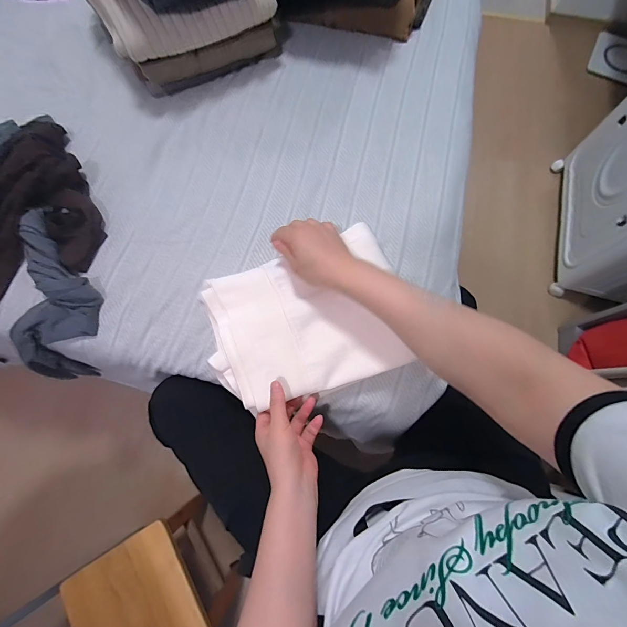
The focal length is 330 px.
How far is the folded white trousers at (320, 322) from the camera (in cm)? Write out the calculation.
Edge pixels: (213, 329), (390, 268)
Physical size ≈ 28.1 cm
Size in pixels = √((390 − 213)² + (329 − 268)²) = 187 px
Distance = focal length × physical size / size in pixels = 330 × 28.1 / 187 = 49.6 cm
